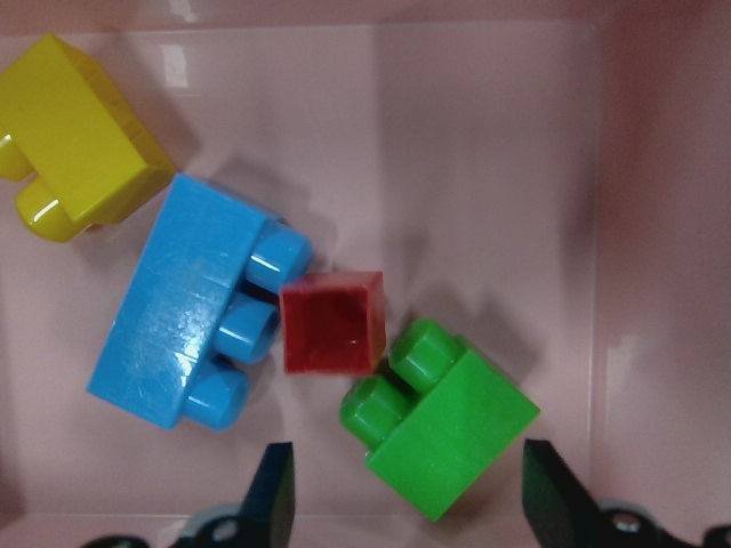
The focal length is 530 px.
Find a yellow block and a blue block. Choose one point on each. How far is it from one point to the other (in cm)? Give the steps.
Yellow block: at (70, 130), depth ≈ 20.3 cm
Blue block: at (186, 316), depth ≈ 20.4 cm
Offset in the image plane ≈ 8.4 cm
Depth offset = 20.4 − 20.3 = 0.1 cm
Distance = √(offset in the image plane² + depth offset²) = √(8.4² + 0.1²) = 8.4 cm
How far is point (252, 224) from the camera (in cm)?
20.2
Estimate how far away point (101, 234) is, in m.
0.238
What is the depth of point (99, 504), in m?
0.250
